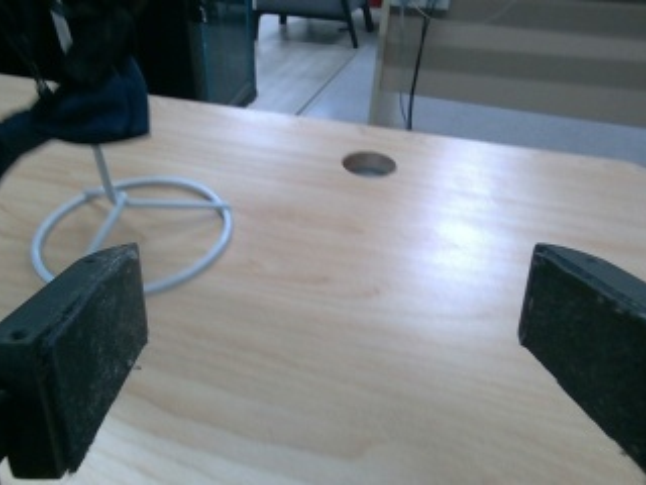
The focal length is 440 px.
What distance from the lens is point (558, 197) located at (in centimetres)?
37.3

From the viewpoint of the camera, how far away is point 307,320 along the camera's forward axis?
0.254 meters

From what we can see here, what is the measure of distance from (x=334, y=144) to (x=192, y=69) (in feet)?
3.933

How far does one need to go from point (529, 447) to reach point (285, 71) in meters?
2.620

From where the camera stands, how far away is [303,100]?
7.320ft

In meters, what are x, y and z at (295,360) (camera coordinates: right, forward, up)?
(-0.015, 0.232, -0.062)

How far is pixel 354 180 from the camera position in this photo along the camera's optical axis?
0.379m

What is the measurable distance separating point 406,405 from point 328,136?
0.981 ft

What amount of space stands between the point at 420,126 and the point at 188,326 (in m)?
1.947

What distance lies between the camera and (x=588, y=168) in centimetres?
41.5

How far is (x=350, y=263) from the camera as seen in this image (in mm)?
294

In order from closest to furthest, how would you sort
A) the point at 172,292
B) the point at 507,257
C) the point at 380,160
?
the point at 172,292 < the point at 507,257 < the point at 380,160

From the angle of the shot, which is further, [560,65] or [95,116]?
[560,65]

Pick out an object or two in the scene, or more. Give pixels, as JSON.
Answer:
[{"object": "navy bow tie", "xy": [23, 138]}]

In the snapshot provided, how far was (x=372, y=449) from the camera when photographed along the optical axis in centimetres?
19.7

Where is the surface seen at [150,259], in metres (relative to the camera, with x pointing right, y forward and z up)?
(-0.116, 0.288, -0.011)

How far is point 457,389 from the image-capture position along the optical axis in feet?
0.738
